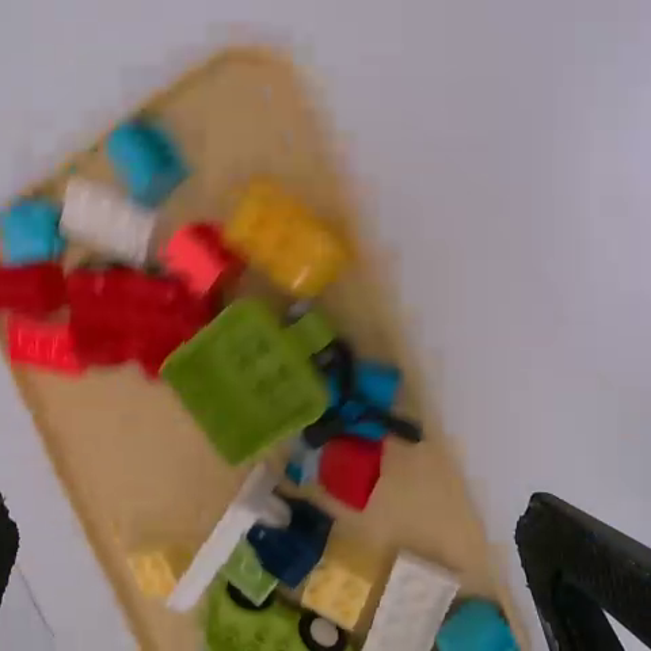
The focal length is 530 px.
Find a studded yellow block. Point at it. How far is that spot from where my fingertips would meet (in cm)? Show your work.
Where the fingertips would meet: at (263, 522), depth ≈ 9.5 cm
Studded yellow block: at (335, 593), depth ≈ 29.1 cm
Ahead = object depth - fingertip depth = 29.1 - 9.5 = 19.6 cm
Right of the fingertips ≈ 4.1 cm
Down from the fingertips ≈ 11.1 cm
Distance = sqrt(ahead^2 + right^2 + down^2) = sqrt(19.6^2 + 4.1^2 + 11.1^2) = 22.9 cm
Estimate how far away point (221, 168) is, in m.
0.276
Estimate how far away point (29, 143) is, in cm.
32.8
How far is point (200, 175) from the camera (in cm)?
28.3
